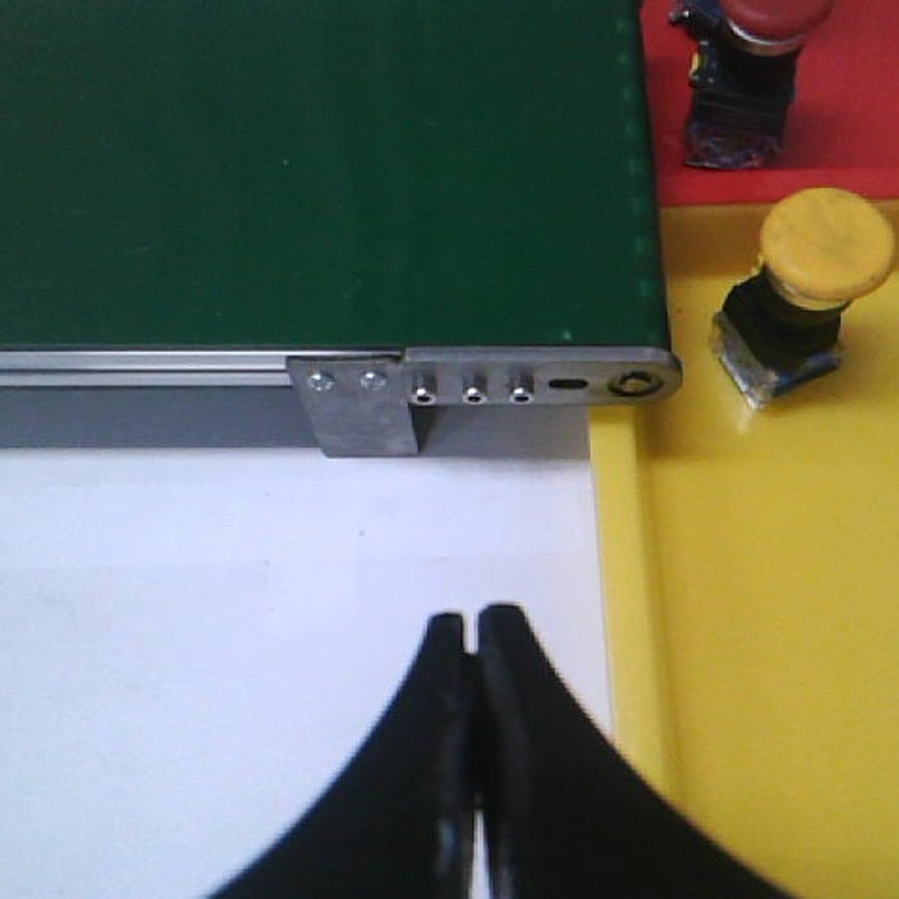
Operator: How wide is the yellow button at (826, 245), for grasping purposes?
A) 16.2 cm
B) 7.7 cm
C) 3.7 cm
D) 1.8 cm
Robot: C
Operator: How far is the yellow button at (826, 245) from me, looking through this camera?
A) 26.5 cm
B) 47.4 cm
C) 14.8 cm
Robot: A
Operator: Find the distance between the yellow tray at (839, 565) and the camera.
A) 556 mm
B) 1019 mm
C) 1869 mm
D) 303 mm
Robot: D
